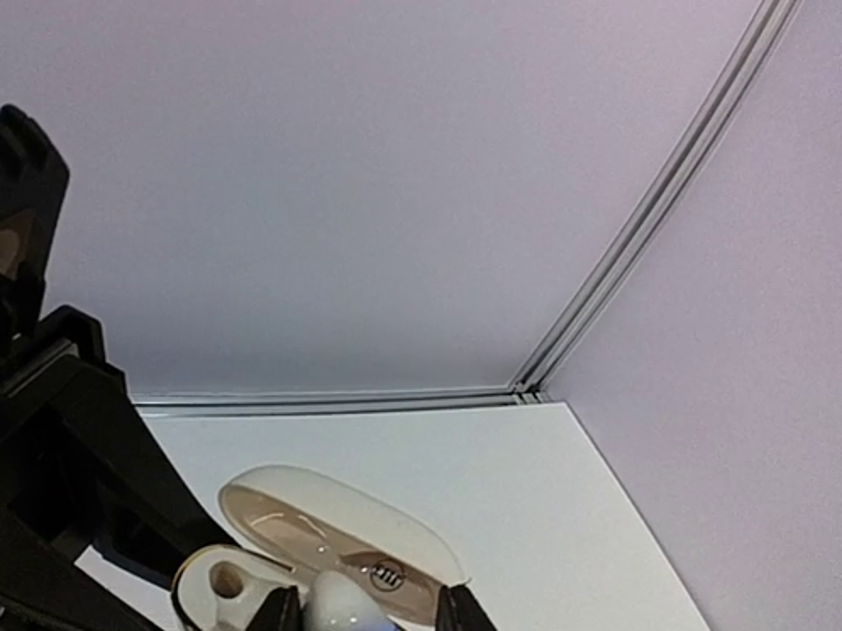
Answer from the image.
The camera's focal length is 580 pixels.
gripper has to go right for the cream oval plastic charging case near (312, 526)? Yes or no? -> no
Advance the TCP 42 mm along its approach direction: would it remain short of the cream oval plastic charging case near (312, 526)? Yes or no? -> no
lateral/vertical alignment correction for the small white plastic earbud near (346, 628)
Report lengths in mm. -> 4 mm to the left and 1 mm down
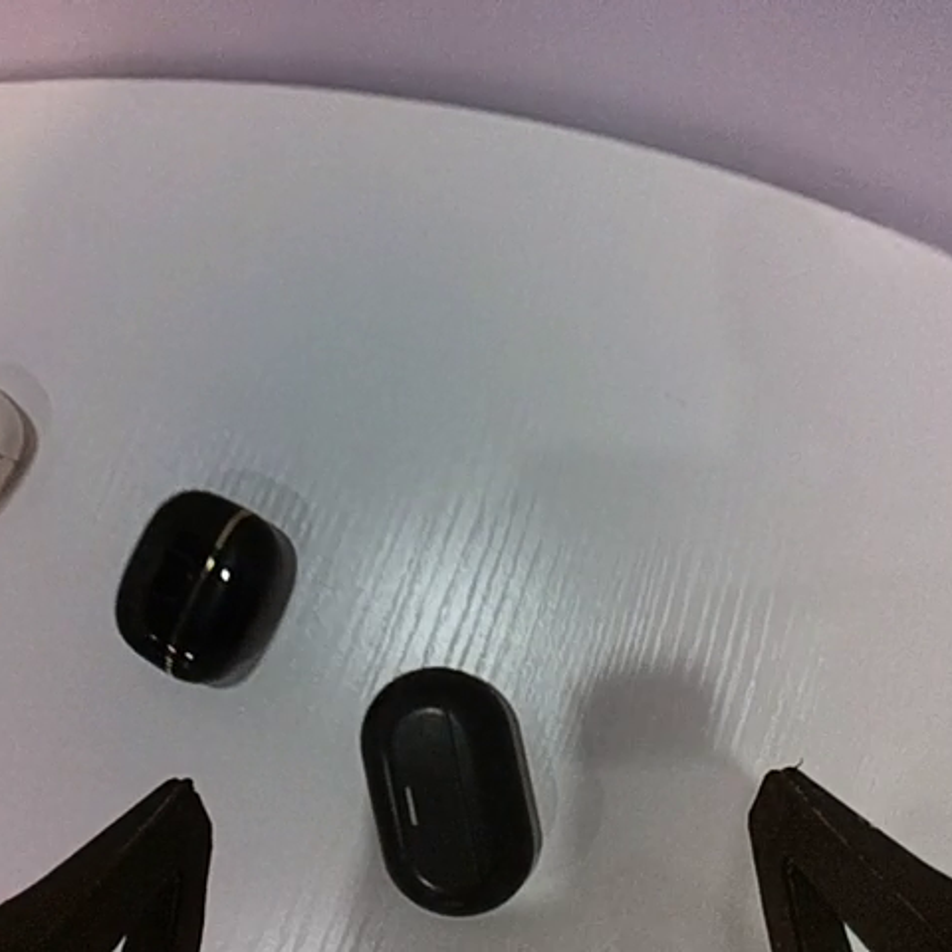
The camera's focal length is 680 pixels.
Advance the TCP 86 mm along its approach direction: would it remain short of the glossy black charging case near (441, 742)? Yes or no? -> no
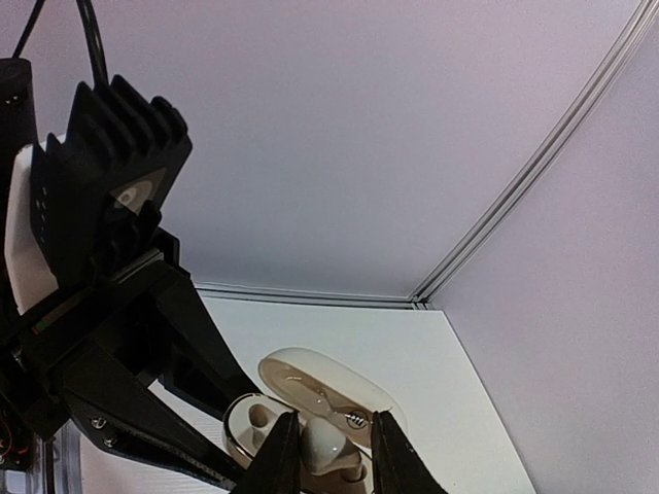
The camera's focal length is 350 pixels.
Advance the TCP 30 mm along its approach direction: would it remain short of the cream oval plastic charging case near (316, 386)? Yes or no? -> no
